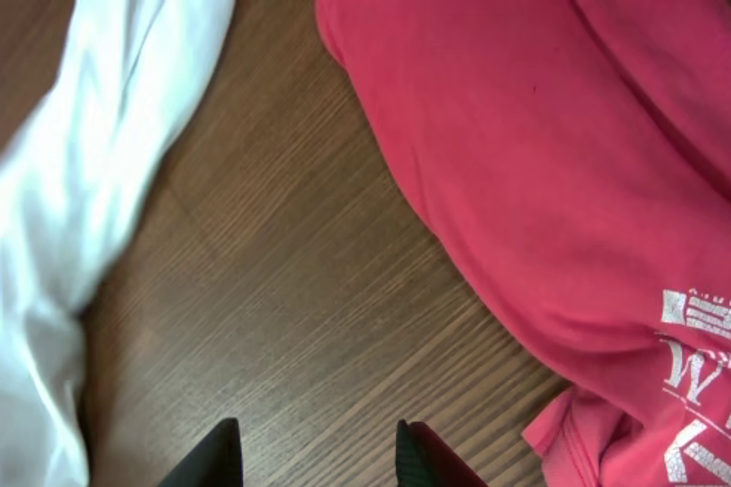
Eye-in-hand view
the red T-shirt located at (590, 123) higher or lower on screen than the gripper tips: Higher
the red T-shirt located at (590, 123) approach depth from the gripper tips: 151 millimetres
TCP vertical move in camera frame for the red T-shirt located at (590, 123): Up
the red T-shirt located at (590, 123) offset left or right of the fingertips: Right by 116 millimetres
